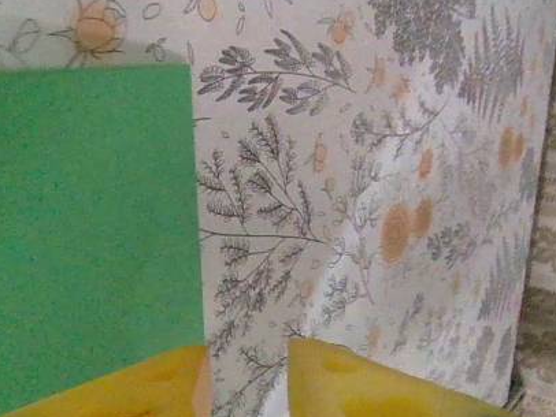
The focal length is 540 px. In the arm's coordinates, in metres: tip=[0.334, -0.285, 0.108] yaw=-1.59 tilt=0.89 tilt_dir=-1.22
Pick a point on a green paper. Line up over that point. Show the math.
Green paper: pixel (48, 181)
Going straight down, the gripper lands at: (25, 268)
Gap right in the picture ≈ 0.009 m
Gap up in the picture ≈ 0.023 m
Picture right, in the arm's axes = (cos(yaw), sin(yaw)) = (cos(-1.59), sin(-1.59)) = (-0.019, -1.000)
Picture up, in the arm's axes = (-sin(yaw), cos(yaw)) = (1.000, -0.019)
Move = gap right × picture right + gap up × picture up = 0.009 × (-0.019, -1.000) + 0.023 × (1.000, -0.019) = (0.023, -0.009) m
Goal = tip + move = (0.334, -0.285) + (0.023, -0.009) = (0.357, -0.294) m
Length of the move = √(0.023² + (-0.009)²) = 0.025 m
Lined up already (within 0.02 m)? 0.025 ≥ 0.02, so no
